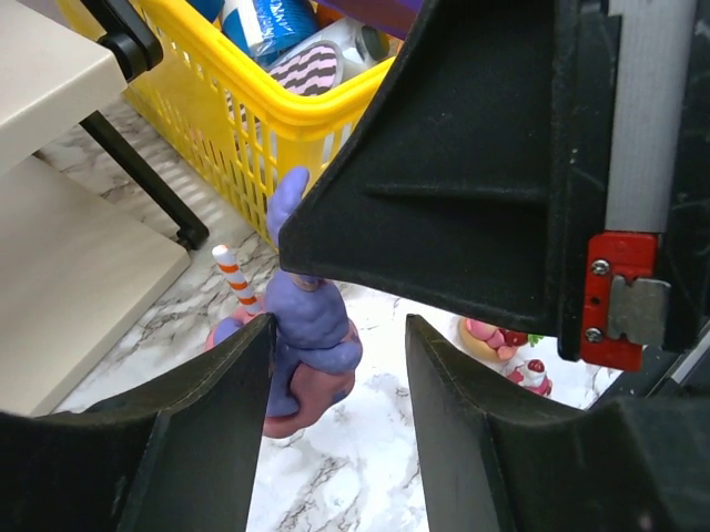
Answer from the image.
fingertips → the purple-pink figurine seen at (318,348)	0.6 in
